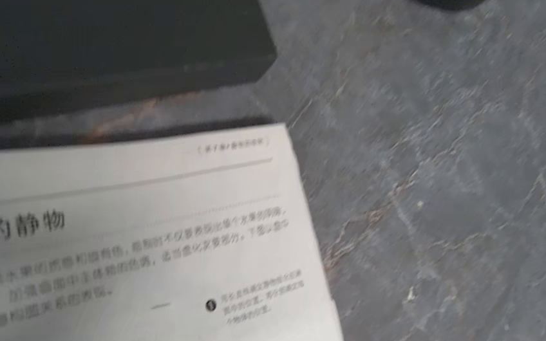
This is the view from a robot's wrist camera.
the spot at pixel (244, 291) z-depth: 17.3 centimeters
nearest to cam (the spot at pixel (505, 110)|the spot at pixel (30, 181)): the spot at pixel (30, 181)
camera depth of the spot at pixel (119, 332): 14.9 centimeters
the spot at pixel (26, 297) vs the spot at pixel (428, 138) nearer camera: the spot at pixel (26, 297)
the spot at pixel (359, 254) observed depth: 21.4 centimeters
